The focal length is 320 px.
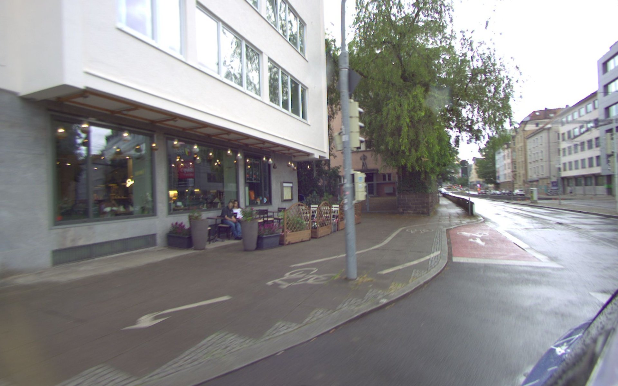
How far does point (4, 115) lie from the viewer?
5.57 meters

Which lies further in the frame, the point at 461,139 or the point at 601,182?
the point at 601,182

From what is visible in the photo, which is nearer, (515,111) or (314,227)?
(314,227)

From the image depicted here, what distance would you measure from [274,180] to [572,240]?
10.9m

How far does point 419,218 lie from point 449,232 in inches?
205

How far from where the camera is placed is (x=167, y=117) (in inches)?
319

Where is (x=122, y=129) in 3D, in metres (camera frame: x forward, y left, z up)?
(7.58, 4.34, 1.38)

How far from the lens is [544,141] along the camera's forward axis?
72.8m

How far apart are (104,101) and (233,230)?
5.08 m

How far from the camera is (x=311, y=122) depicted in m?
16.0

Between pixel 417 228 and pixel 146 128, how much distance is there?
10.1m

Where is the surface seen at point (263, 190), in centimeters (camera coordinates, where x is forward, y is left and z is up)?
(1386, 178, -7)

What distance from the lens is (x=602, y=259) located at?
693 cm

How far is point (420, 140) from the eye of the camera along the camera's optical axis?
18.0m

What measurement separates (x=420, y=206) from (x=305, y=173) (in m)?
8.29

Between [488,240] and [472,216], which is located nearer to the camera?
[488,240]

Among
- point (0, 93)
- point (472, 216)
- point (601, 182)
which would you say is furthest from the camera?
point (601, 182)

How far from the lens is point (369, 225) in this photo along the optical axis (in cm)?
1431

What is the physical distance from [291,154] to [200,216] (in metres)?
7.49

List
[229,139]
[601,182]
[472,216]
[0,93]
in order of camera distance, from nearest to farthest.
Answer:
1. [0,93]
2. [229,139]
3. [472,216]
4. [601,182]

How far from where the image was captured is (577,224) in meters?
13.4

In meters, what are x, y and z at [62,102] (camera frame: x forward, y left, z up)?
(6.19, 4.70, 1.62)

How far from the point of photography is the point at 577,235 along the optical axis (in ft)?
33.6
